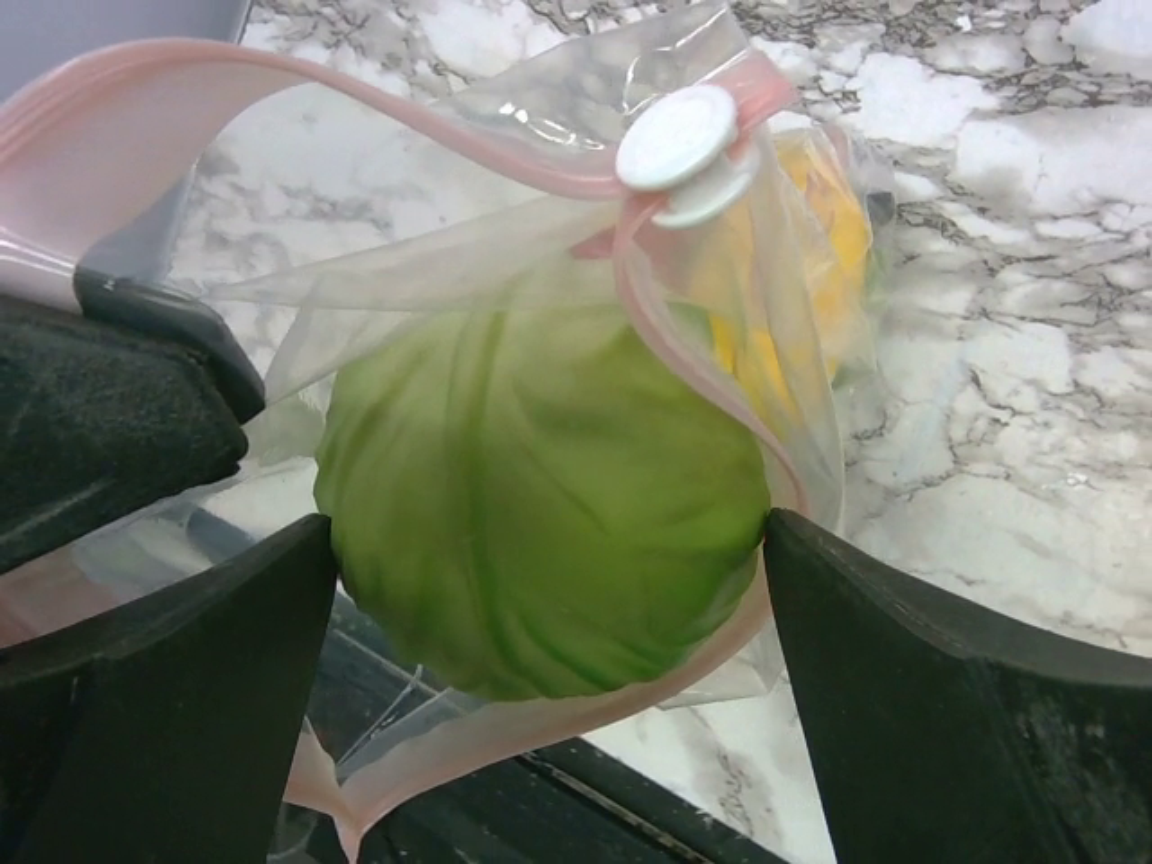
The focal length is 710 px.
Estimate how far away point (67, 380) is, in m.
0.07
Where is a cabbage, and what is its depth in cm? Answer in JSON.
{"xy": [546, 512], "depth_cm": 12.3}
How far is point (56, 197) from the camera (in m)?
0.07
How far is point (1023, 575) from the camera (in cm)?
30.4
